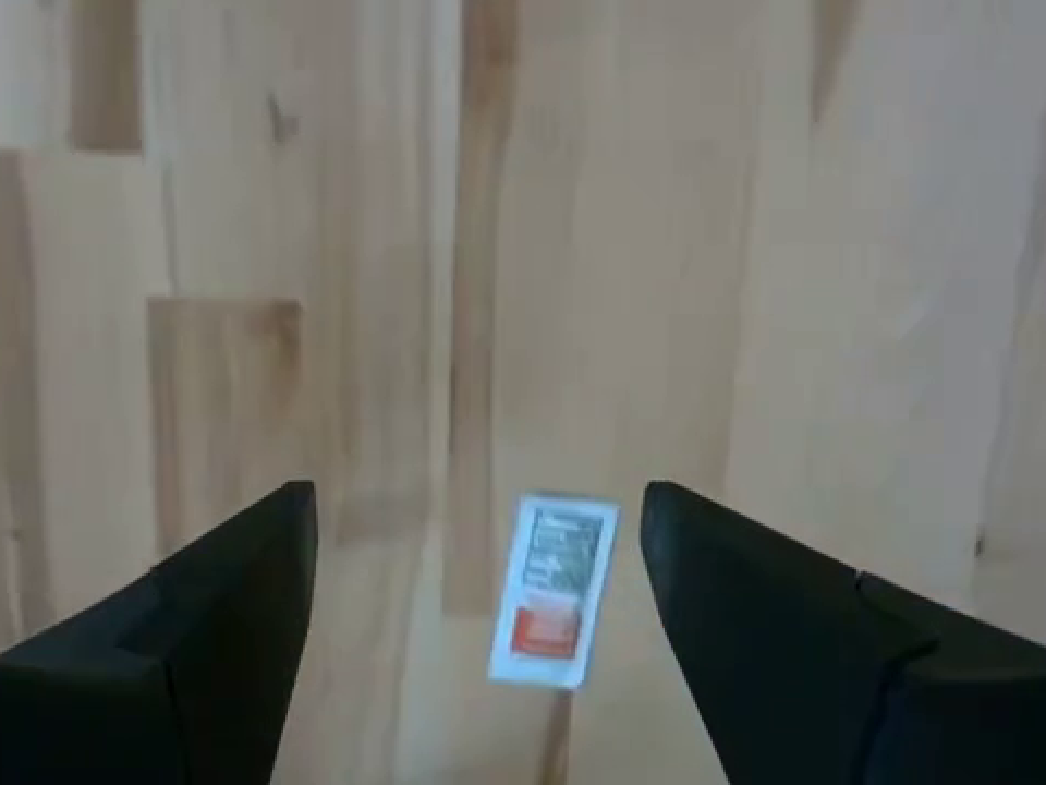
Depth reading at the single small white packet?
~22.5 centimeters
Measure longest side of the single small white packet.
~6.4 centimeters
The single small white packet width?
~3.2 centimeters
